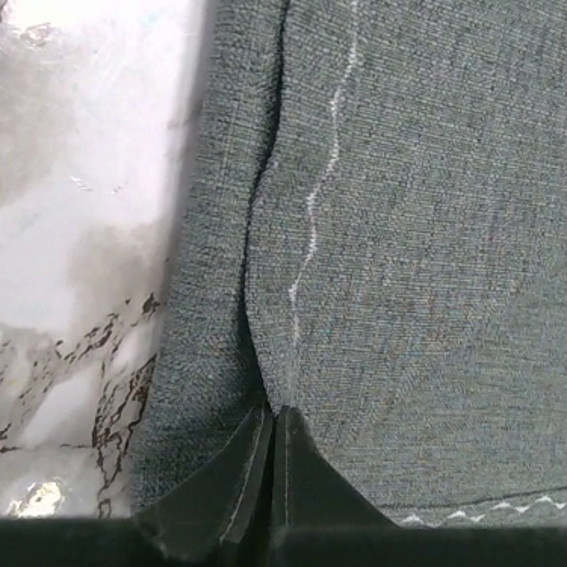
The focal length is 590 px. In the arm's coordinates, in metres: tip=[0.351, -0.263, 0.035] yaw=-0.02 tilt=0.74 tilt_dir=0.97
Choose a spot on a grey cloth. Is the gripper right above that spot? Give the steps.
Grey cloth: at (501, 230)
Spot straight below the gripper: (258, 403)
Gap right in the image ≈ 0.080 m
Gap up in the image ≈ 0.043 m
Image right, in the arm's axes = (cos(yaw), sin(yaw)) = (cos(-0.02), sin(-0.02)) = (1.000, -0.020)
Image up, in the arm's axes = (-sin(yaw), cos(yaw)) = (0.020, 1.000)
Move = gap right × image right + gap up × image up = 0.080 × (1.000, -0.020) + 0.043 × (0.020, 1.000) = (0.081, 0.041) m
Target = tip + move = (0.351, -0.263) + (0.081, 0.041) = (0.432, -0.222) m
Length of the move = √(0.081² + 0.041²) = 0.091 m
Lined up (within 0.02 m)? 0.091 ≥ 0.02, so no
